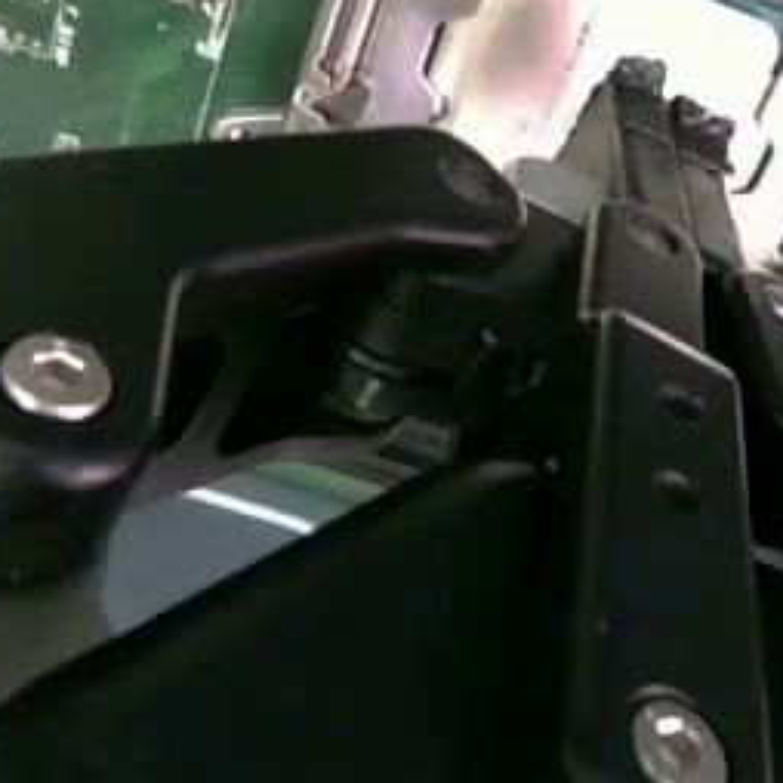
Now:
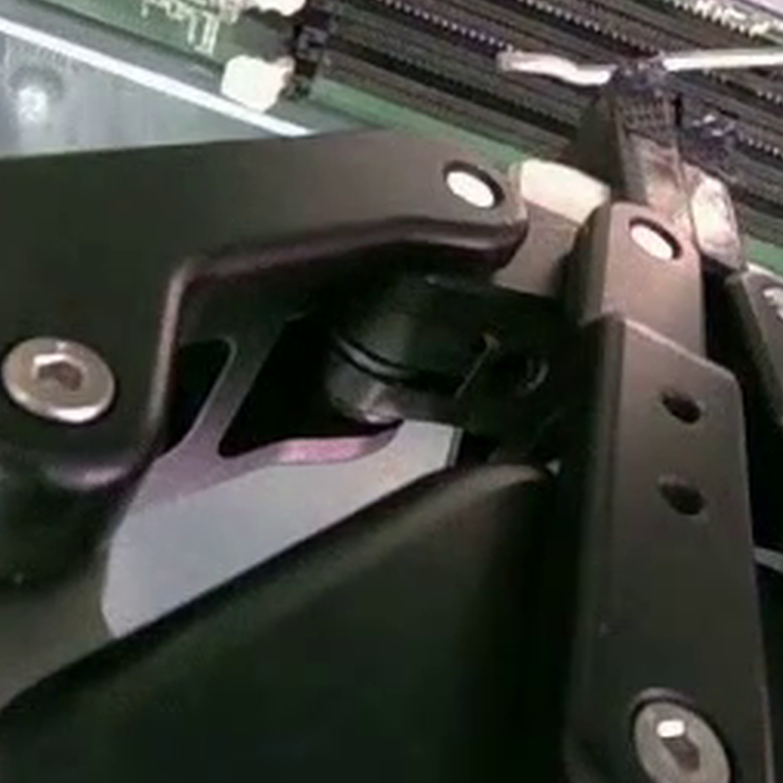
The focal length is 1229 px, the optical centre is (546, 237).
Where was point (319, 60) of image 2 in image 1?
hidden
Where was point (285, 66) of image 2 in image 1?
hidden
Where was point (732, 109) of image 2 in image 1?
hidden
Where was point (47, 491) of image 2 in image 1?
on the gripper
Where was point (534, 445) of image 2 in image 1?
on the gripper
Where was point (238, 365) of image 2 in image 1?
on the gripper
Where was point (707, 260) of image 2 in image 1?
on the gripper
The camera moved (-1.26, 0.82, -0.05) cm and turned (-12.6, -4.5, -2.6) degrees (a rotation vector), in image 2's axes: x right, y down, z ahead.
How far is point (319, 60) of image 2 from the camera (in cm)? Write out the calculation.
In image 1: hidden, so can't triangulate
Depth ≈ 20.8 cm
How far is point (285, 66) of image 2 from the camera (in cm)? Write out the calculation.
In image 1: hidden, so can't triangulate
Depth ≈ 20.1 cm
